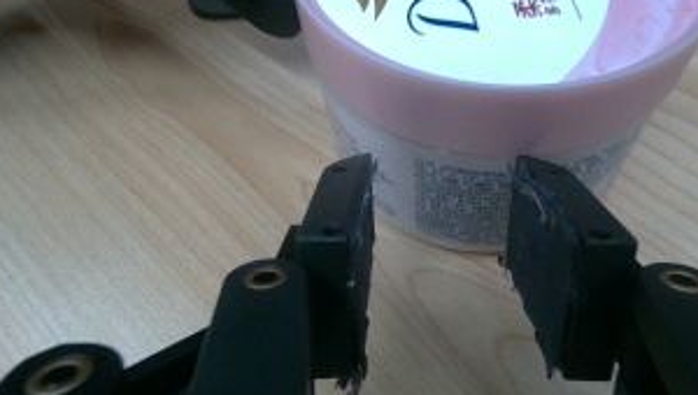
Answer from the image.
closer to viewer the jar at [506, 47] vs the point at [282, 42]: The jar at [506, 47]
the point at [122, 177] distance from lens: 17 cm
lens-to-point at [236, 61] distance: 20 cm
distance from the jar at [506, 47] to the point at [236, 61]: 13 cm
